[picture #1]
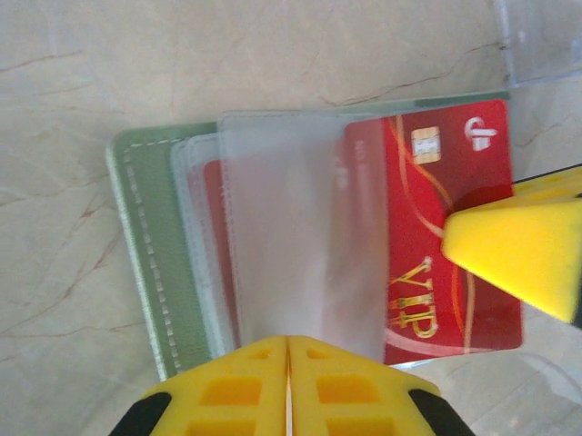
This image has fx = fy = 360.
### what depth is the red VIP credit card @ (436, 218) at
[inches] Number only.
4.7

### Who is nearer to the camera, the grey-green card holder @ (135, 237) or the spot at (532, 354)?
grey-green card holder @ (135, 237)

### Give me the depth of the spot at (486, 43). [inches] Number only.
5.9

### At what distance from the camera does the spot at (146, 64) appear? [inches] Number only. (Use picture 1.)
3.2

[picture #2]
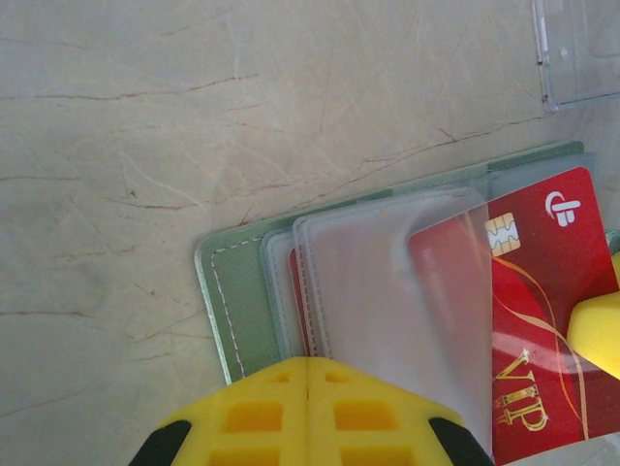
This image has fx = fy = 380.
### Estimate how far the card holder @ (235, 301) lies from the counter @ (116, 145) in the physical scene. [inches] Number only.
1.7

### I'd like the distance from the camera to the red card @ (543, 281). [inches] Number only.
4.3

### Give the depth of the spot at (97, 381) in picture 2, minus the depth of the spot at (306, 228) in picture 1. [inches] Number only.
-1.0

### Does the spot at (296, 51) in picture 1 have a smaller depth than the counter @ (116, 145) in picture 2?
no

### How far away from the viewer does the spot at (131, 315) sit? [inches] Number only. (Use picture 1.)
3.5

